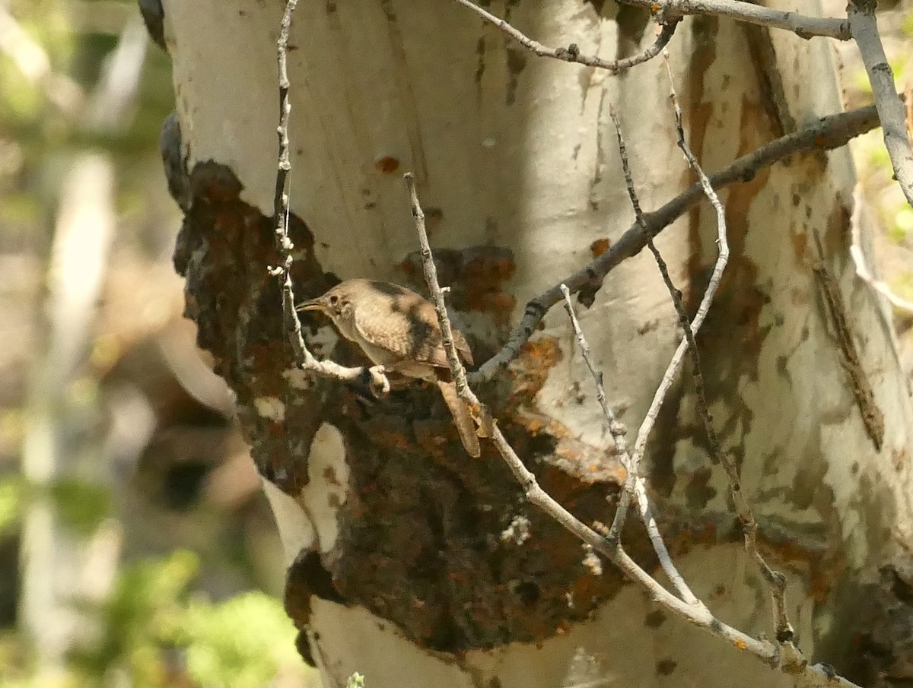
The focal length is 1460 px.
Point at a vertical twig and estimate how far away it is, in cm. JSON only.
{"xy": [625, 459], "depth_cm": 67.0}
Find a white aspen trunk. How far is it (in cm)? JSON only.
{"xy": [67, 431], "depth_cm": 232.8}
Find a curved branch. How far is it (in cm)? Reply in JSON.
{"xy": [672, 212], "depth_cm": 72.8}
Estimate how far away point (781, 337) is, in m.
0.778
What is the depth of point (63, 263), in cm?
239.9
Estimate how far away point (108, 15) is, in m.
2.764
